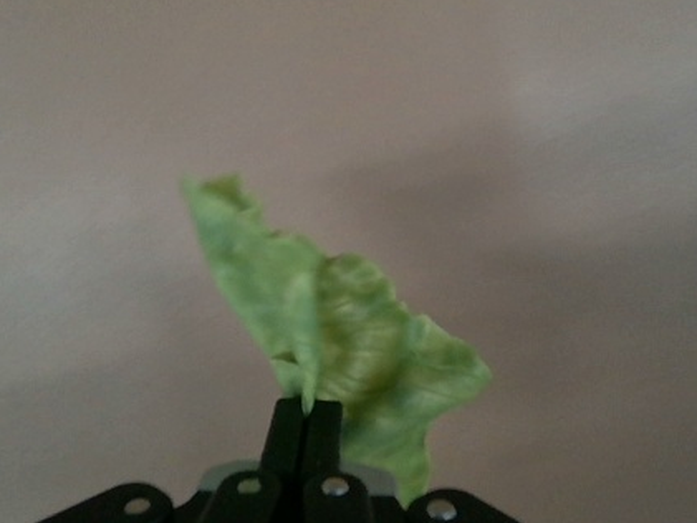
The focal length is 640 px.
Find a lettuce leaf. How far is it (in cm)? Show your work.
Location: (340, 340)
Opposite edges: (194, 220), (430, 423)
Size in the image = √((430 - 194)² + (423 - 220)²) = 311 px
Physical size ≈ 7.9 cm
Distance = focal length × physical size / size in the image = 640 × 7.9 / 311 = 16.3 cm
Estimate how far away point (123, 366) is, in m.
0.301
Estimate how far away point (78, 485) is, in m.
0.302
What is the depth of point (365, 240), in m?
0.302
